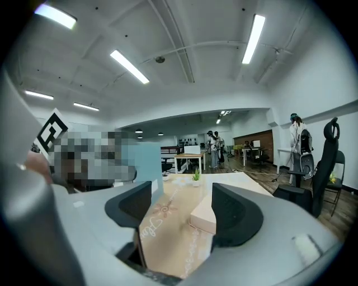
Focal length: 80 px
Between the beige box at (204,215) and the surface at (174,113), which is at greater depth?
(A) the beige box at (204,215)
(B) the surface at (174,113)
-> B
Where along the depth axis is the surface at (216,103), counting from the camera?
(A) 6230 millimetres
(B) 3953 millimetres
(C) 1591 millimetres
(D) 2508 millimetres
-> D
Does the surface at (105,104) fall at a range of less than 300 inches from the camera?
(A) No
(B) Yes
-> B
